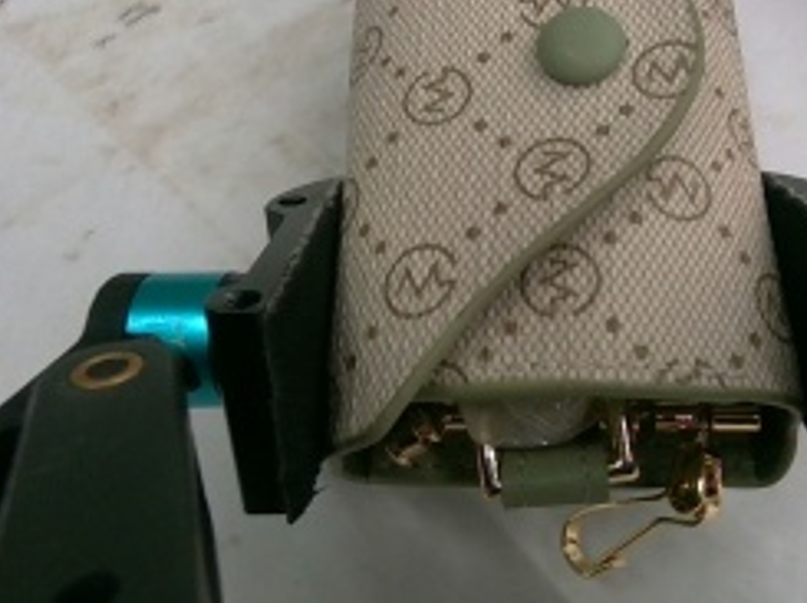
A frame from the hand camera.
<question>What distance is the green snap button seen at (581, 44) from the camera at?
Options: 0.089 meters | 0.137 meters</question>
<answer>0.089 meters</answer>
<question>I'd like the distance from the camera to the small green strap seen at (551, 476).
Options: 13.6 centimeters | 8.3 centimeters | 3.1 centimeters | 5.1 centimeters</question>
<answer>8.3 centimeters</answer>
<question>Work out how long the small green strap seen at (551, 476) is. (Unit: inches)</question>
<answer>0.5 inches</answer>
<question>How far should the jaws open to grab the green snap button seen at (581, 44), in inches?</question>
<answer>0.4 inches</answer>
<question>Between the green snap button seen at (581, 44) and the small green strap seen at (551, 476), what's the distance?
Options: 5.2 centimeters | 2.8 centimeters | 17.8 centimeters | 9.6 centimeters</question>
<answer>5.2 centimeters</answer>
